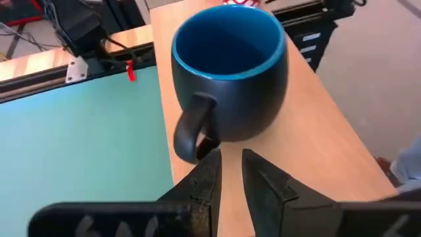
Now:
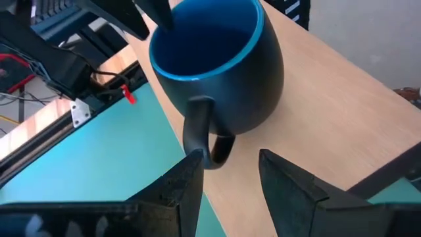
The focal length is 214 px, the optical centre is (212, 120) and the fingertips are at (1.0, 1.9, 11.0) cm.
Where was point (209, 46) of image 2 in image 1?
[226, 54]
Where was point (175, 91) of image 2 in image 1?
[183, 81]
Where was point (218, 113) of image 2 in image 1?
[215, 116]
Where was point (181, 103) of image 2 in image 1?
[184, 94]
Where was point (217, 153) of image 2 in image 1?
[199, 151]
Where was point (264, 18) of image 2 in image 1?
[284, 49]
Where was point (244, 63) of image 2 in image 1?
[253, 80]
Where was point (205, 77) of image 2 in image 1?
[215, 79]
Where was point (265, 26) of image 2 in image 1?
[283, 55]
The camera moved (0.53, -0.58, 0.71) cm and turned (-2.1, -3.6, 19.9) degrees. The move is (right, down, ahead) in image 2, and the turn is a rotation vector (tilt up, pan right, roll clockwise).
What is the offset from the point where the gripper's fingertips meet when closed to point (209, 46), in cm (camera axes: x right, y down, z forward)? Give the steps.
Match in image 1: (226, 54)
Lens distortion: small
Corrected for the turn = (226, 54) rotated by (2.1, 3.6, -19.9) degrees = (214, 42)
Disparity in x = 214 - 209 = 5 px, too small to triangulate
Depth ≈ 19.6 cm
Right of the camera = (x - centre x) * depth / focal length = (209 - 212) * 19.6 / 214 = -0.3 cm
Down from the camera = (y - centre y) * depth / focal length = (46 - 120) * 19.6 / 214 = -6.8 cm
From the fingertips = (right, down, depth) - fingertips = (-0.3, -6.8, 19.6) - (1.0, 1.9, 11.0) = (-1.3, -8.7, 8.6) cm
Between the fingers? no
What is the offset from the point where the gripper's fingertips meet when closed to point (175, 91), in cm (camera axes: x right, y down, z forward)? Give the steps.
Match in image 1: (183, 81)
Lens distortion: small
Corrected for the turn = (183, 81) rotated by (2.1, 3.6, -19.9) degrees = (183, 83)
Disparity in x = 183 - 175 = 8 px, too small to triangulate
Depth ≈ 14.9 cm
Right of the camera = (x - centre x) * depth / focal length = (175 - 212) * 14.9 / 214 = -2.6 cm
Down from the camera = (y - centre y) * depth / focal length = (91 - 120) * 14.9 / 214 = -2.0 cm
From the fingertips = (right, down, depth) - fingertips = (-2.6, -2.0, 14.9) - (1.0, 1.9, 11.0) = (-3.6, -3.9, 3.9) cm
Between the fingers? no
